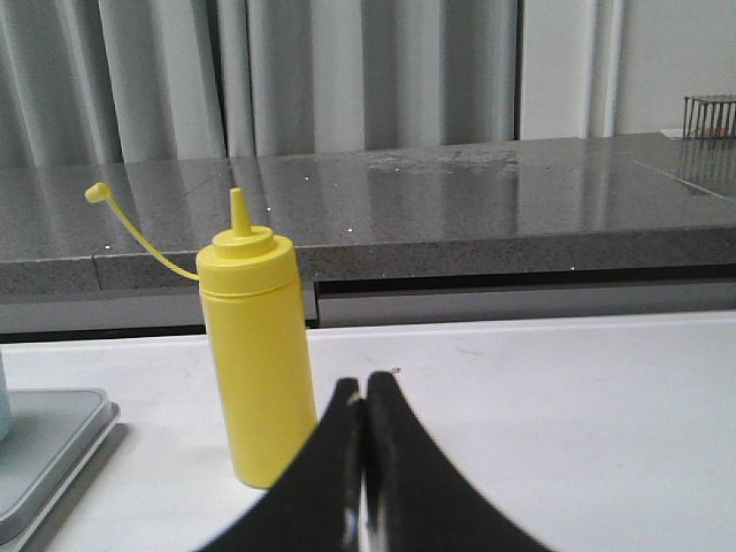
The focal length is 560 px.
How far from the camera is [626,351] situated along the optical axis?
0.526 m

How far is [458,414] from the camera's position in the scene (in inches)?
17.82

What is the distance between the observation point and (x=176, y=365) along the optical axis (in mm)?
562

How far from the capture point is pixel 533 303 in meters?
0.601

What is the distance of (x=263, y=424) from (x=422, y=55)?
951 mm

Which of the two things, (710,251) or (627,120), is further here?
(627,120)

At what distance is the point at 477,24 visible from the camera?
3.615ft

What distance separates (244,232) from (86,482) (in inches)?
8.93

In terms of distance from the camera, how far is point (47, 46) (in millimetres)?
1151

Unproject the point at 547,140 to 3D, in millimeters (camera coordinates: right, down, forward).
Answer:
(354, -236, 1099)

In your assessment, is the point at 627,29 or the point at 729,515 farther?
the point at 627,29

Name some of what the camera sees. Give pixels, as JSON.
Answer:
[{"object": "small wire rack", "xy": [710, 115]}]

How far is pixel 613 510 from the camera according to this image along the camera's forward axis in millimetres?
351

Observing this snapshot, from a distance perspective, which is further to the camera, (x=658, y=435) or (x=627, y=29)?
(x=627, y=29)

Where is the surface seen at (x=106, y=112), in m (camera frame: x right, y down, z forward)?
(-0.533, -0.311, 1.178)

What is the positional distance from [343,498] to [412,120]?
117.1cm

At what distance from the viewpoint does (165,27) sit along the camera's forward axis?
111.0 centimetres

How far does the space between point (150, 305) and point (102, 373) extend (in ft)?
0.304
